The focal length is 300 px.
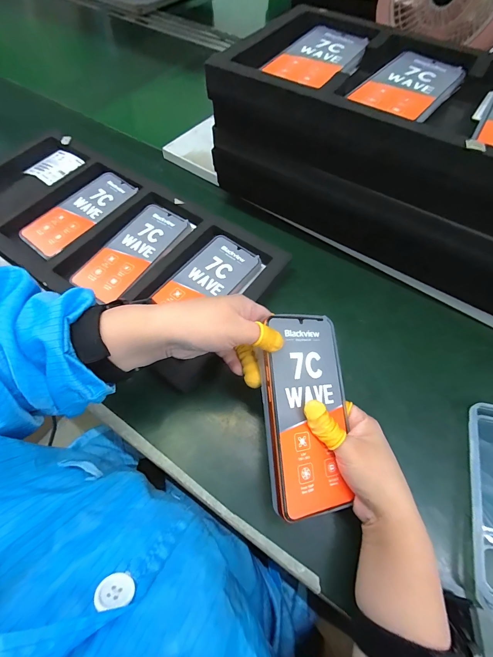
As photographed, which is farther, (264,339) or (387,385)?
(387,385)

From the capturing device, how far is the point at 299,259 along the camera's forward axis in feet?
1.388

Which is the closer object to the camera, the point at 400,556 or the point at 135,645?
the point at 135,645

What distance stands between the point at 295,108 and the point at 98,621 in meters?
0.399

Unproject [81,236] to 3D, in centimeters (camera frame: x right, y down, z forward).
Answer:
(-22.7, -12.7, 41.0)

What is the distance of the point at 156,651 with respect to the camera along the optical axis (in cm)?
15.2

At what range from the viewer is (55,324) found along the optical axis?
209 mm

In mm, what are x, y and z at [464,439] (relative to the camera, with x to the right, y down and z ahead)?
(223, 113, 306)

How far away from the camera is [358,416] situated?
271 millimetres

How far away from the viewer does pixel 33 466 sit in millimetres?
209

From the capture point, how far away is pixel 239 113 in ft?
1.075

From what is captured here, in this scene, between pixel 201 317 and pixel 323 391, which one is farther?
pixel 323 391

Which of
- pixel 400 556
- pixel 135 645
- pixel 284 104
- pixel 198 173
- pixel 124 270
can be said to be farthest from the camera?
pixel 198 173

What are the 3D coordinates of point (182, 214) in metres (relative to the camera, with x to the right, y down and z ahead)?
(-0.092, -0.165, 0.433)

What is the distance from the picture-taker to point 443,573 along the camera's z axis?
0.270 meters

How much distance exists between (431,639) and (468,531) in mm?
126

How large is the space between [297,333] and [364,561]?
0.188m

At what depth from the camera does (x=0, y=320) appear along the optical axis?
8.17 inches

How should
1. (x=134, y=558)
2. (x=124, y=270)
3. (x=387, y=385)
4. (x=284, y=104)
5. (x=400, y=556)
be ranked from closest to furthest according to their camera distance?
1. (x=134, y=558)
2. (x=400, y=556)
3. (x=284, y=104)
4. (x=387, y=385)
5. (x=124, y=270)

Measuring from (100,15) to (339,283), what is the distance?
1078mm

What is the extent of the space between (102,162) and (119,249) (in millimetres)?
180

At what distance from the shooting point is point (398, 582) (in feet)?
0.672

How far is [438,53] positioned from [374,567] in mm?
532
